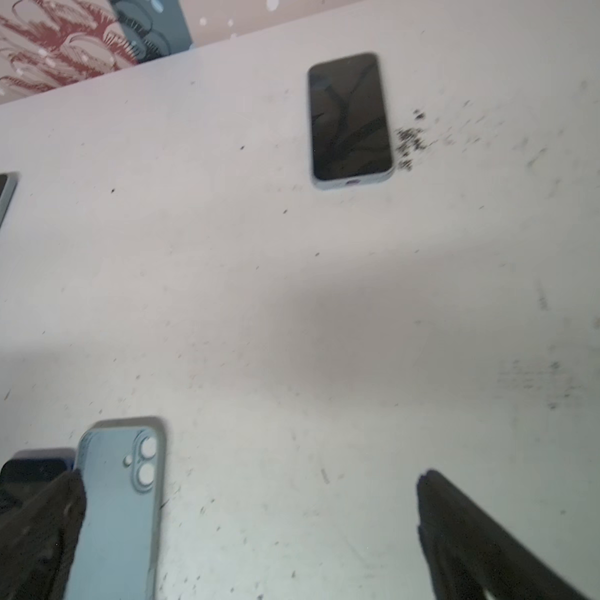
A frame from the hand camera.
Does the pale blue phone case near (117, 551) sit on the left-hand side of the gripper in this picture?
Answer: Yes
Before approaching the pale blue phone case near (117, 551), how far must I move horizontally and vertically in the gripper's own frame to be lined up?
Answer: Left by 9.5 centimeters, down by 17.9 centimeters.
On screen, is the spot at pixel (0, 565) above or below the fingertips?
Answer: Below.
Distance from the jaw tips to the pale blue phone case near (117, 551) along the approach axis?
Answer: 8.0 centimeters.
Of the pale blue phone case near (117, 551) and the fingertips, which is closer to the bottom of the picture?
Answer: The pale blue phone case near (117, 551).
